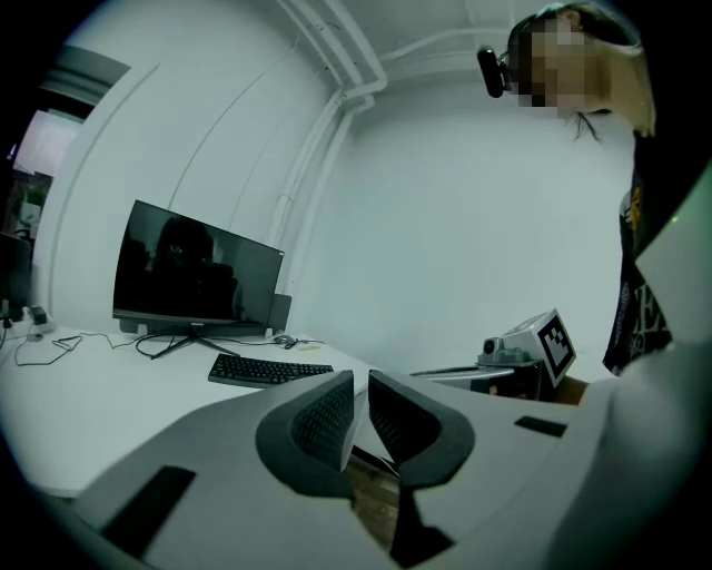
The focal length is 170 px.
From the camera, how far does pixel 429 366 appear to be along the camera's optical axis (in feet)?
2.53

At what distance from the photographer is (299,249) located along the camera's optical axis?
103.6cm

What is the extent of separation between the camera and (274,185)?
2.847 ft

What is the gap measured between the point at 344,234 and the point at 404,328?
0.74m

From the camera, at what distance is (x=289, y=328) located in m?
1.09

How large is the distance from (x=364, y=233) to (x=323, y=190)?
1.473 feet

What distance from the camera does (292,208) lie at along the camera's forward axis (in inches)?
38.96

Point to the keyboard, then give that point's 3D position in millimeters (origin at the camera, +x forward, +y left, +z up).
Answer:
[267, 370], at (509, 317, -291)

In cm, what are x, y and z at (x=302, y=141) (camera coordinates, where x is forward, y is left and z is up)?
(93.0, 39.6, 101.4)

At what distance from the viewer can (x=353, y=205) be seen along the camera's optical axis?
1.16 metres

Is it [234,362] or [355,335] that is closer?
[234,362]

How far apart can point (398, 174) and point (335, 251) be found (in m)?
0.71

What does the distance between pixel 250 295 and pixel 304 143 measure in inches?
42.16

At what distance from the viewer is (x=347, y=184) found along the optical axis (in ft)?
4.05

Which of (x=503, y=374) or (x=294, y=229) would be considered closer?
(x=503, y=374)

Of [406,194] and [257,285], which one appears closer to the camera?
[257,285]

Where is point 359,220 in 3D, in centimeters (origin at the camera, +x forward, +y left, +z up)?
(110.6, -0.8, 45.0)

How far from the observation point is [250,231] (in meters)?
0.82
